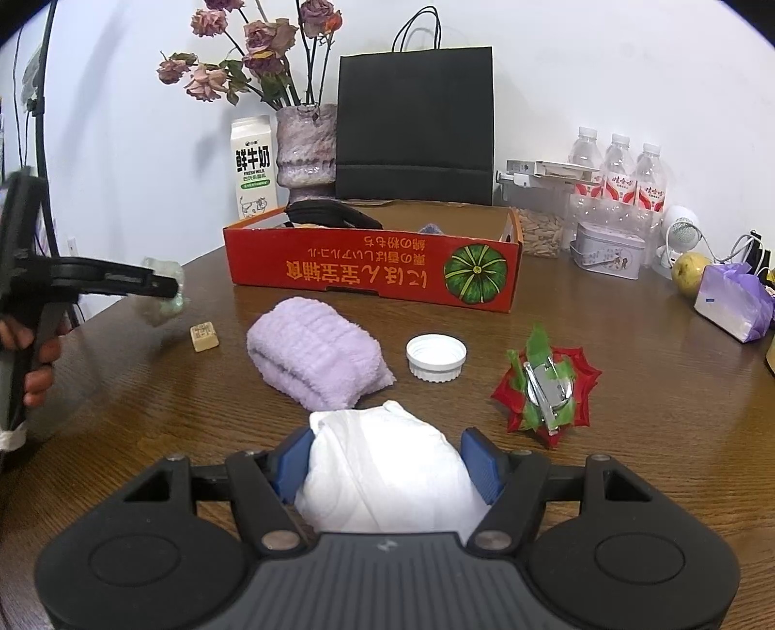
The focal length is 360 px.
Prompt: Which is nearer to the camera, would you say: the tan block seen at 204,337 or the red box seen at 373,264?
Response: The tan block

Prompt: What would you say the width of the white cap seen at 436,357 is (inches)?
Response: ~1.6 inches

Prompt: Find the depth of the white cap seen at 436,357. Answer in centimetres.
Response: ~23.5 centimetres

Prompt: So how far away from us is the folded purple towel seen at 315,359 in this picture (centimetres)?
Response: ~19.7 centimetres

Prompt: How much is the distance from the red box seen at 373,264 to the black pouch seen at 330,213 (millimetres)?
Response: ~88 millimetres

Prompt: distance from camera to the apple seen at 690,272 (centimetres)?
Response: ~36.9 centimetres

